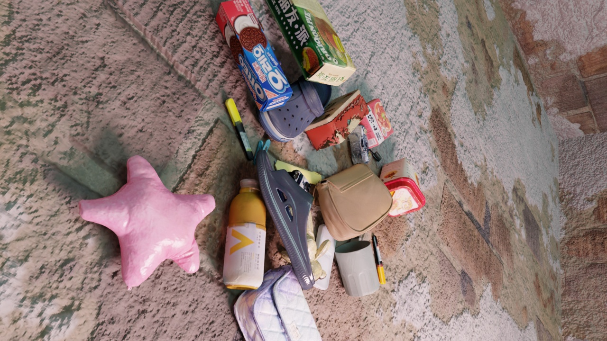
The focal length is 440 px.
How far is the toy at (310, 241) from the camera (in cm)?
87.6
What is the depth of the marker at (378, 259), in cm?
110.6
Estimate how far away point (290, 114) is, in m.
0.874
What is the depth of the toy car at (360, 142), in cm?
109.0
